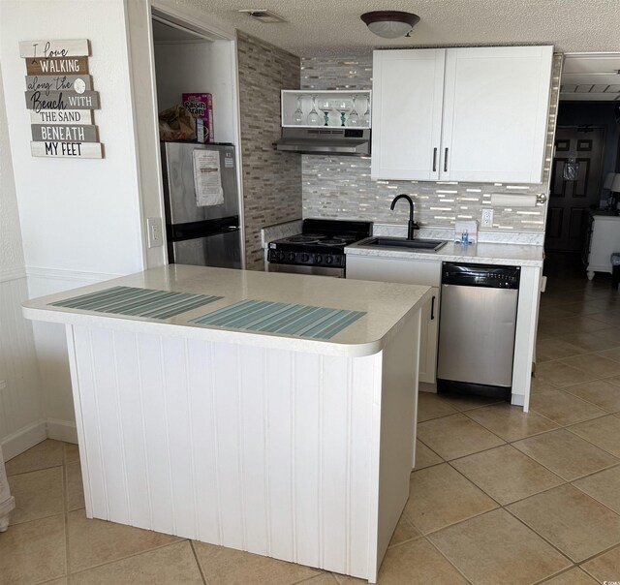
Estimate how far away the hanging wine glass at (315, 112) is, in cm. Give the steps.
Edges: (314, 96), (313, 126)
Actual span ≈ 20.7 cm
Span in the image = √((314 − 313)² + (126 − 96)²) = 30 px
Focal length ≈ 570 px
Depth = focal length × actual span ÷ span in the image = 570 × 20.7 ÷ 30 = 393.3 cm
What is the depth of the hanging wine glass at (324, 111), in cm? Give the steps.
Edges: (323, 97), (327, 126)
Actual span ≈ 19.7 cm
Span in the image = √((327 − 323)² + (126 − 97)²) = 29 px
Depth = focal length × actual span ÷ span in the image = 570 × 19.7 ÷ 29 = 387.2 cm
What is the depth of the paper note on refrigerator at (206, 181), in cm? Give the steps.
Edges: (205, 149), (210, 206)
Actual span ≈ 30.9 cm
Span in the image = √((210 − 205)² + (206 − 149)²) = 57 px
Depth = focal length × actual span ÷ span in the image = 570 × 30.9 ÷ 57 = 309.0 cm
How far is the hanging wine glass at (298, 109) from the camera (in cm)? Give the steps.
Edges: (298, 95), (297, 125)
Actual span ≈ 20.1 cm
Span in the image = √((298 − 297)² + (125 − 95)²) = 30 px
Depth = focal length × actual span ÷ span in the image = 570 × 20.1 ÷ 30 = 381.9 cm
